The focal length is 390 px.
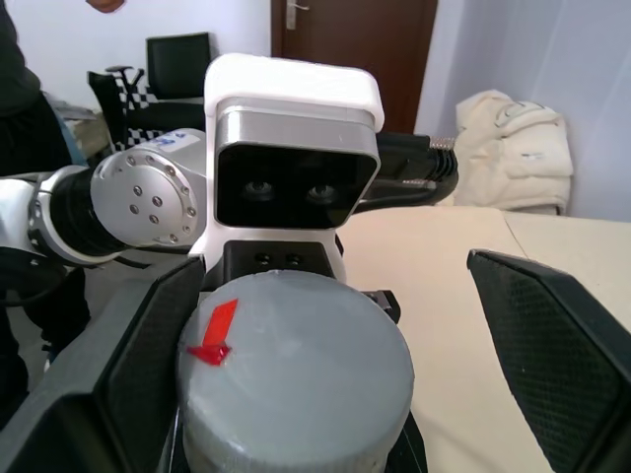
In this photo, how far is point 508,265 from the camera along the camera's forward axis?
83 millimetres

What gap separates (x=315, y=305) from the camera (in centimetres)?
8.8

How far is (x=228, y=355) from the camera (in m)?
0.08

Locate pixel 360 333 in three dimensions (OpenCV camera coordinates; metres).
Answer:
(0.011, 0.021, 0.083)

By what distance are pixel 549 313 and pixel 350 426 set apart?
4.1cm

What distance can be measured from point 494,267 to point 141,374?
0.08 meters

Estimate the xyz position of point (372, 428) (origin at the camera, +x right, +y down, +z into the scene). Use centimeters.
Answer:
(1.1, 3.4, 6.8)

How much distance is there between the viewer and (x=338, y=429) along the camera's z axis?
0.219 feet

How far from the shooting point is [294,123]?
9.8 cm

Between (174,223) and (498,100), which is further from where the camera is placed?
(498,100)

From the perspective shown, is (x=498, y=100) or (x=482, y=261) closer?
(x=482, y=261)

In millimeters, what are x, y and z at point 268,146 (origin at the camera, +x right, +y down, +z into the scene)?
(-10, -21, 94)

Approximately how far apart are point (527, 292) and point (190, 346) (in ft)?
0.22

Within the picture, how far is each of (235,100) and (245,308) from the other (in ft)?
0.17

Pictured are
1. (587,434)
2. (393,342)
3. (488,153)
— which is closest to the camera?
(587,434)

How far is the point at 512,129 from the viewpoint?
106.0cm

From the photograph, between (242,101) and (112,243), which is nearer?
(242,101)

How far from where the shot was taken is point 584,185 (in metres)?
0.99

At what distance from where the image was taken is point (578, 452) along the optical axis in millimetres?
63

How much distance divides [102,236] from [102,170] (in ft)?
0.16

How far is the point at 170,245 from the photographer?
9.60 inches

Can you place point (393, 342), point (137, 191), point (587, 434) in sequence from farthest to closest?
point (137, 191) > point (393, 342) > point (587, 434)

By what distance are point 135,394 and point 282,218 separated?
7.3cm
